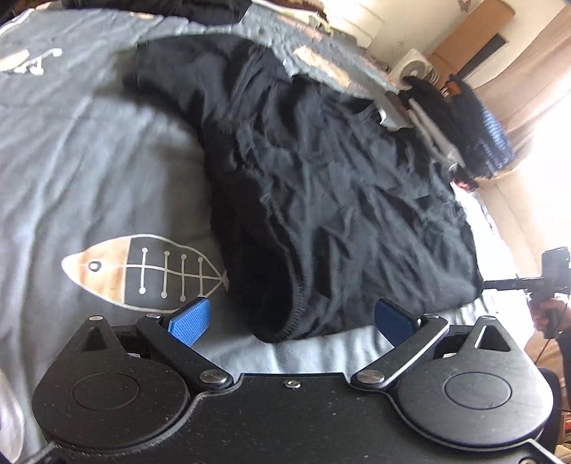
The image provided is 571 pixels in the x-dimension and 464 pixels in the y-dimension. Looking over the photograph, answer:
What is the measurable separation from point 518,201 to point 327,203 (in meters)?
1.69

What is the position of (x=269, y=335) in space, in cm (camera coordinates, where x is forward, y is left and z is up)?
(16.2, 1.4, -6.3)

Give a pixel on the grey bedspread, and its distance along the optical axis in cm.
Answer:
(89, 171), 16.6 cm

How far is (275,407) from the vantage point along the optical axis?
0.170ft

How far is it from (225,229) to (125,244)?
2.99 inches

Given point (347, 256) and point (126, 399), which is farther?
point (347, 256)

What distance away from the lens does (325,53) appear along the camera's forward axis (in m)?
0.83

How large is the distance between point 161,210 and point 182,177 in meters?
0.04

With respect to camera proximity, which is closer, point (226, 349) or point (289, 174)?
point (226, 349)

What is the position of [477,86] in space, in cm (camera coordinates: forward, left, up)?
(137.3, -135.6, 109.6)

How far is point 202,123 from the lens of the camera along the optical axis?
0.813ft

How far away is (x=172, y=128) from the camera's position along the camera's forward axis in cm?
24.0

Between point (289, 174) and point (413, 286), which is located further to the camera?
point (413, 286)

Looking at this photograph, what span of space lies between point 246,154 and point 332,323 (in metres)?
0.15

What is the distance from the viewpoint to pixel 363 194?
12.77 inches

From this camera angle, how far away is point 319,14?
3.662 feet

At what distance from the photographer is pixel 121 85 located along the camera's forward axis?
0.23 m

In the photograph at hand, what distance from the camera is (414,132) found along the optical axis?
55.4cm
